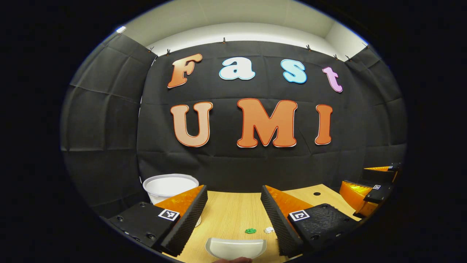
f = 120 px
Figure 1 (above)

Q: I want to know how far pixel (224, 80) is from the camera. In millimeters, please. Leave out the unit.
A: 609
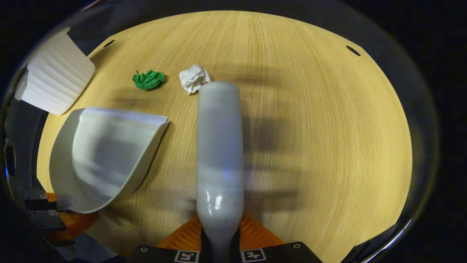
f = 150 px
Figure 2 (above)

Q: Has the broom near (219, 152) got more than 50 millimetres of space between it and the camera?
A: Yes.
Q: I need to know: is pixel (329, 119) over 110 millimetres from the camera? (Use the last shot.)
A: Yes.
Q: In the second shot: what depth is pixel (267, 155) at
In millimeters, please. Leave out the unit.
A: 154
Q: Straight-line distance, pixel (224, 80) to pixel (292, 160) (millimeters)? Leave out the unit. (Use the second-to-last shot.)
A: 644
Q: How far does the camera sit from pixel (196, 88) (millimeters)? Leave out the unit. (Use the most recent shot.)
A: 176
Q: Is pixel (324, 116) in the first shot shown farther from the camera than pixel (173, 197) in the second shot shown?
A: Yes.
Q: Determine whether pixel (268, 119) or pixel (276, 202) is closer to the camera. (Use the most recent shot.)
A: pixel (276, 202)
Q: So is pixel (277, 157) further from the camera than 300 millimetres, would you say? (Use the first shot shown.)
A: Yes.
